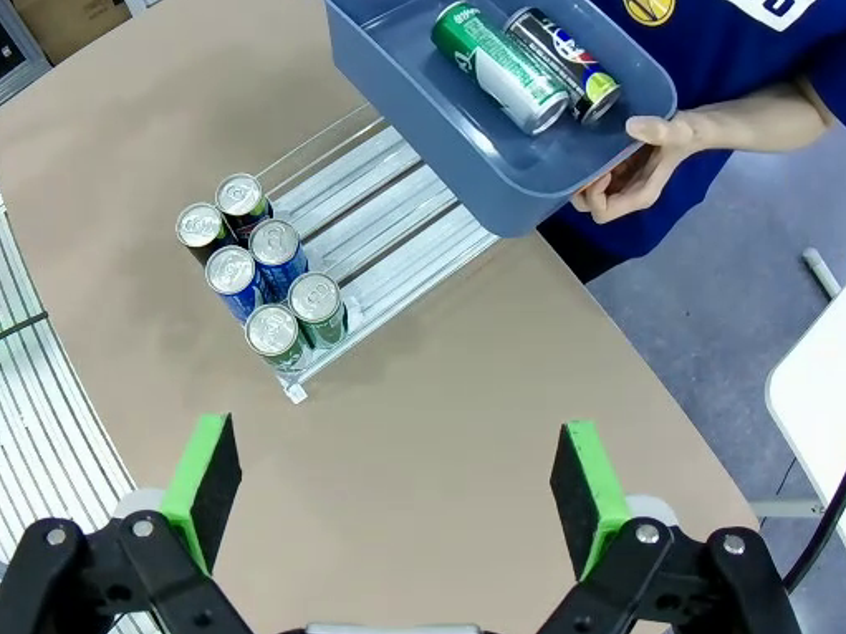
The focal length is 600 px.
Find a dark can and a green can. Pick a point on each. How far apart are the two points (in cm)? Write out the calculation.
Dark can: at (275, 244), depth: about 59.7 cm
Green can: at (315, 300), depth: about 57.8 cm
Gap across the image: about 7.0 cm
Depth gap = 59.7 - 57.8 = 1.9 cm
Straight-line distance = sqrt(gap across the image^2 + depth gap^2) = sqrt(7.0^2 + 1.9^2) = 7.3 cm
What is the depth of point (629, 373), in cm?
69.0
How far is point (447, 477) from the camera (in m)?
0.652
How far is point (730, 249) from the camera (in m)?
1.715
